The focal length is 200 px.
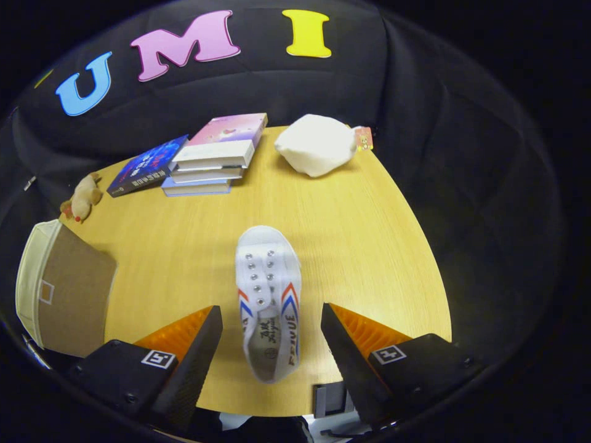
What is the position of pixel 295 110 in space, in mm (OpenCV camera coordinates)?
(14, -474, 647)

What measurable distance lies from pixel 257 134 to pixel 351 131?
0.206m

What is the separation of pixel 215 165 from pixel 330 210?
9.42 inches

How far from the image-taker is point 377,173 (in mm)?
428

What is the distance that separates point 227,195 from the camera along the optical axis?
1.313 feet

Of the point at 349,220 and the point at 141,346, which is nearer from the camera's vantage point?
the point at 141,346

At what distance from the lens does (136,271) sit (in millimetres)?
283

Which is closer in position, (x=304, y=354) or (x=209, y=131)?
(x=304, y=354)

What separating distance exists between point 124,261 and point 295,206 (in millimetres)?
377

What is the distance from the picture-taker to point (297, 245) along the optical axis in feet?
1.035

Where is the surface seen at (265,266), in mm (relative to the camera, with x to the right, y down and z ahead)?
(-37, 65, 247)

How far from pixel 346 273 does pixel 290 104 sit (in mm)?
672

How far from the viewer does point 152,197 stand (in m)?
0.414

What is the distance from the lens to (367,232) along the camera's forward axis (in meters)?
0.326

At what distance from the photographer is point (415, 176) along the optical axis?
710 millimetres

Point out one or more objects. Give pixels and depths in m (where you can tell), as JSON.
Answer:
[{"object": "round wooden table", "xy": [365, 246], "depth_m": 0.308}, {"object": "soft toy", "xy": [83, 197]}, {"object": "white shoe", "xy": [268, 295], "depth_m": 0.217}, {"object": "storage box", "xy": [64, 295]}, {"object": "pillow", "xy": [316, 144], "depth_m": 0.353}]

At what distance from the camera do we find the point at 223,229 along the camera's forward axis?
1.127 feet

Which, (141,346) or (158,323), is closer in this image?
(141,346)
